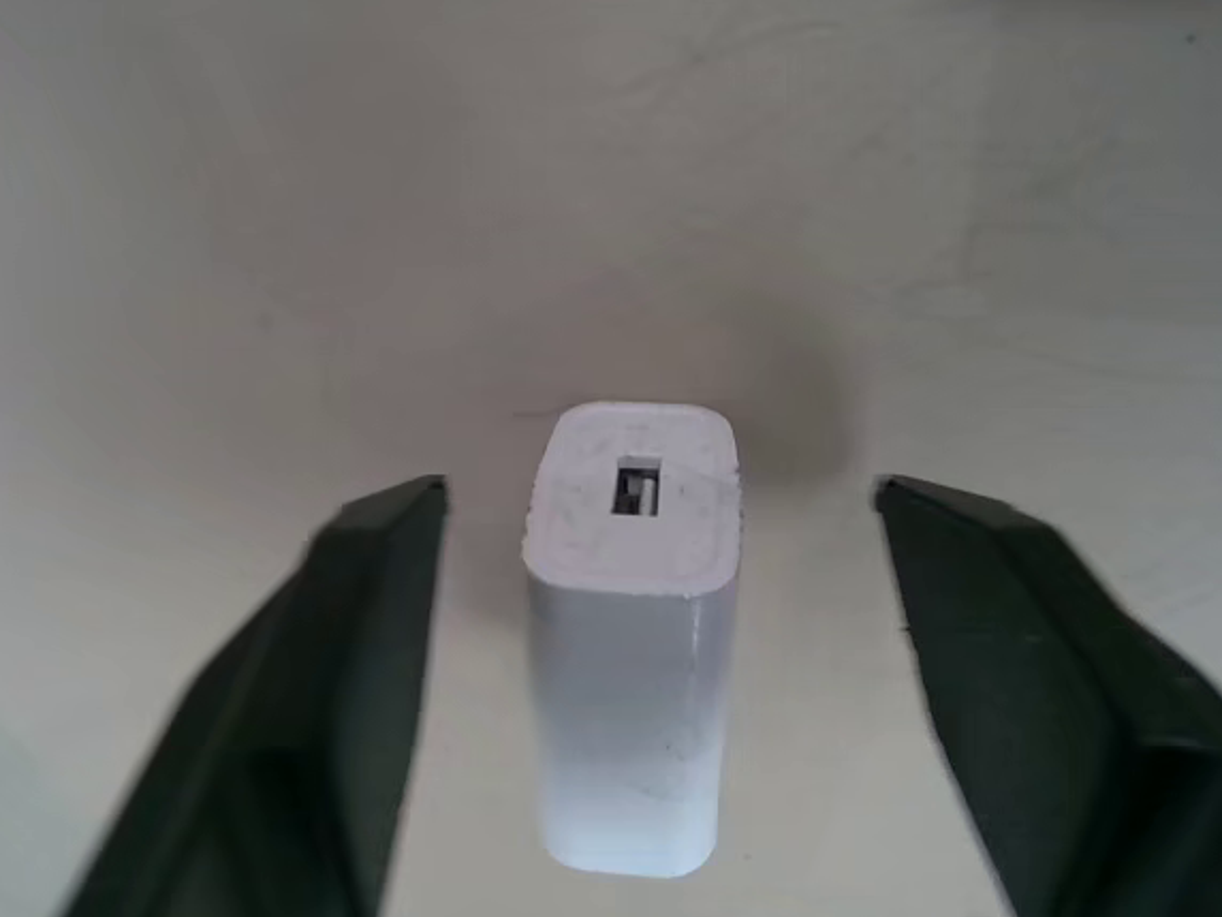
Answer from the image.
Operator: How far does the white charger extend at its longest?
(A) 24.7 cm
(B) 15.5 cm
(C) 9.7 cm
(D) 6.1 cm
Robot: D
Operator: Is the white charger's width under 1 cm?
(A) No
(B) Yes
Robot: A
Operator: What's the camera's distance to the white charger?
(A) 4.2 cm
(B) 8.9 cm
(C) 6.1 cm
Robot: B
